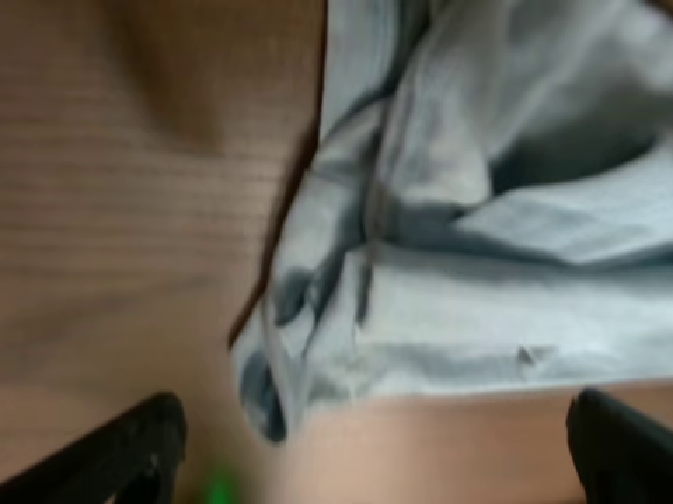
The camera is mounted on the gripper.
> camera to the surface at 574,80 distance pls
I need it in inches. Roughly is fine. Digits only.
5
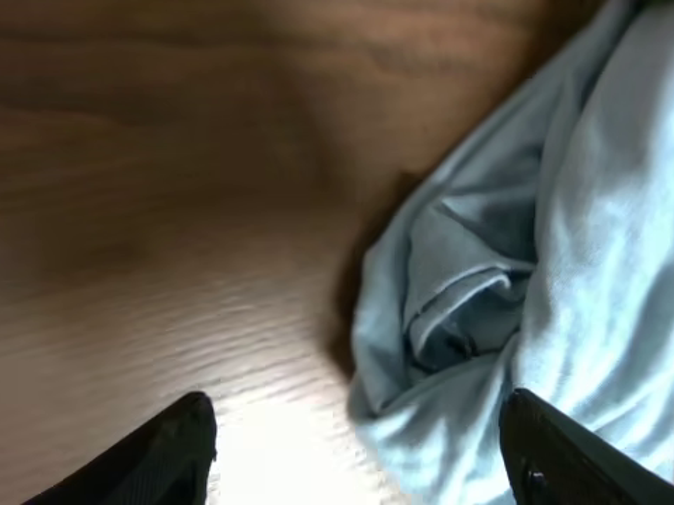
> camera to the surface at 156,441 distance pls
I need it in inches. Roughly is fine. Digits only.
3
